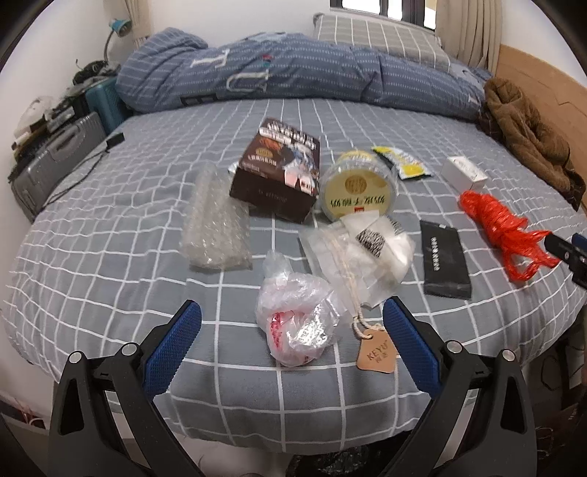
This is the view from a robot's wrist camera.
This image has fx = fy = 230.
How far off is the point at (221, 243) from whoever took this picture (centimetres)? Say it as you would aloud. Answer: Twenty centimetres
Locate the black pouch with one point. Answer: (443, 260)
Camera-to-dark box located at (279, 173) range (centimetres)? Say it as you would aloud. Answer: Twenty-three centimetres
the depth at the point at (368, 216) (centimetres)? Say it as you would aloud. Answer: Twenty-two centimetres
